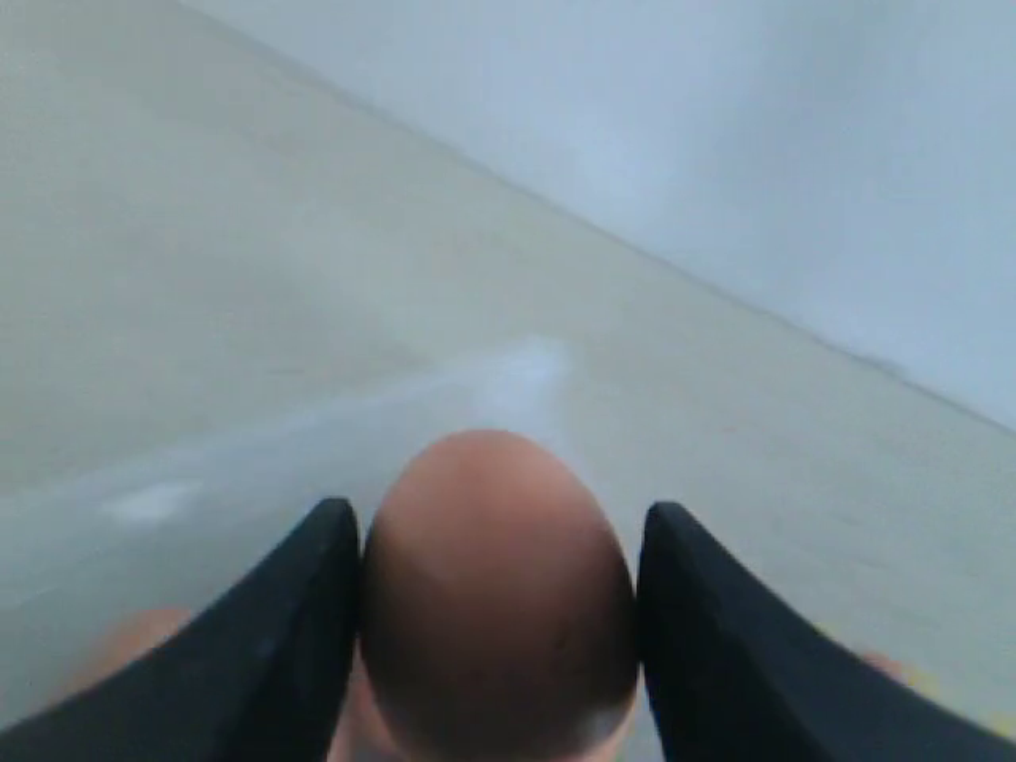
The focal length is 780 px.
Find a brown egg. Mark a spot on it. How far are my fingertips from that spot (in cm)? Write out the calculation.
Where the fingertips would meet: at (502, 556), depth ≈ 12.0 cm
Brown egg: at (499, 631), depth ≈ 9.7 cm
Ahead = object depth − fingertip depth = 9.7 − 12.0 = -2.3 cm
Right of the fingertips ≈ 0.0 cm
Down from the fingertips ≈ 0.3 cm
Straight-line distance = √(ahead² + right² + down²) = √((-2.3)² + 0.0² + 0.3²) = 2.3 cm
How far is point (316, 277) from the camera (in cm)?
47.9
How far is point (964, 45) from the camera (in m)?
0.36
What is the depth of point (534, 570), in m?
0.10
